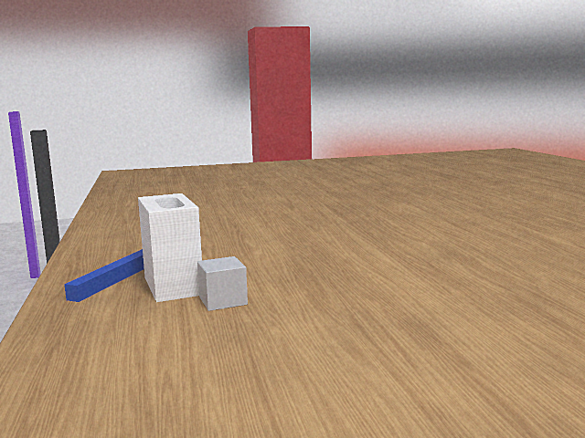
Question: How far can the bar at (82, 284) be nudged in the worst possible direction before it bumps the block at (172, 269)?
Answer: 1.7 cm.

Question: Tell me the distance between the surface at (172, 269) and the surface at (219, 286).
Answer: 5.0 cm.

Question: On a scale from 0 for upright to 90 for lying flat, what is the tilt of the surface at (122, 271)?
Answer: 1°.

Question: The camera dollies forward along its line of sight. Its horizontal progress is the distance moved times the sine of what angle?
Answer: 77°.

